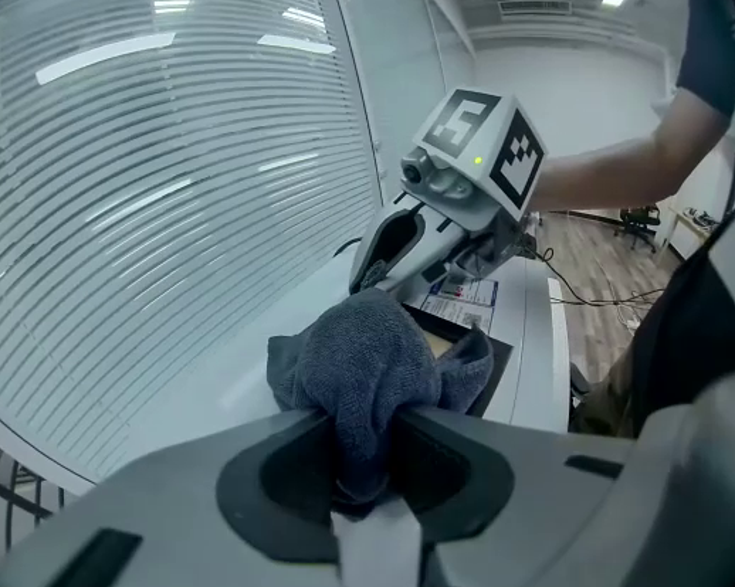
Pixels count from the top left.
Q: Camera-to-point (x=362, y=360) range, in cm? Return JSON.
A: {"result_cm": 9.7}
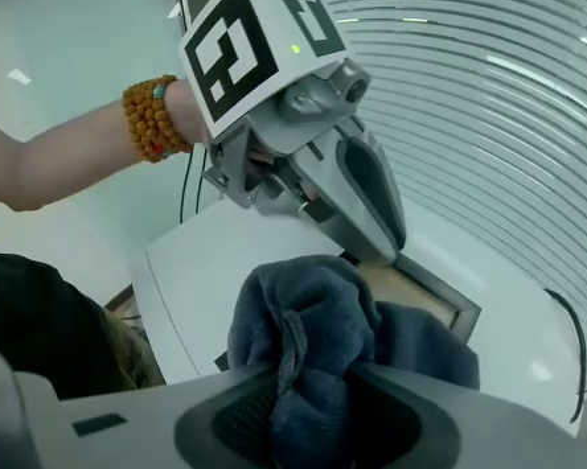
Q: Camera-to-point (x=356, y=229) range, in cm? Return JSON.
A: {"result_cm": 11.7}
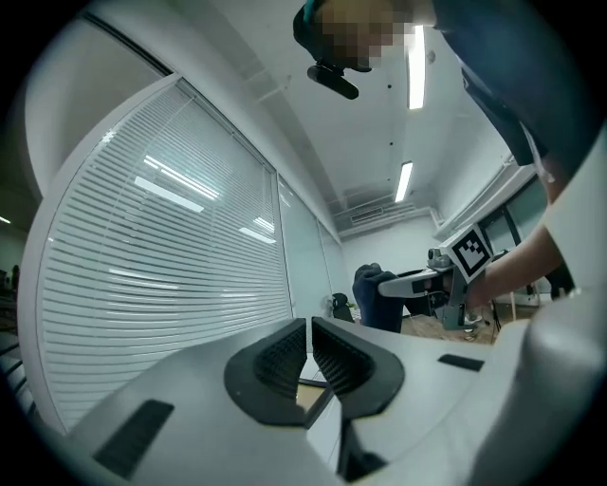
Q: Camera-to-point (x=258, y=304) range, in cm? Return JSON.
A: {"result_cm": 68.0}
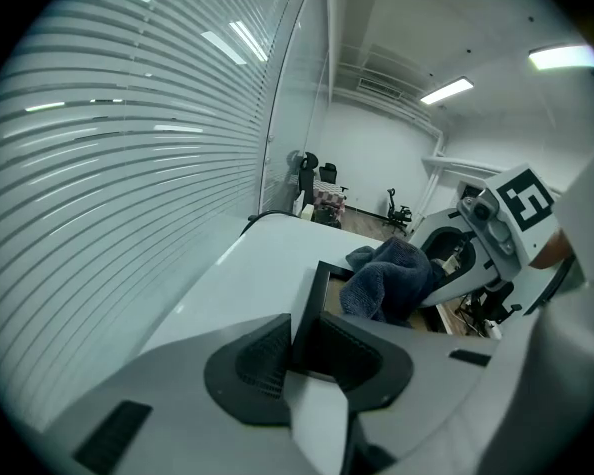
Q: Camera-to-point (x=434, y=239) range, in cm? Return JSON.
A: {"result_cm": 13.5}
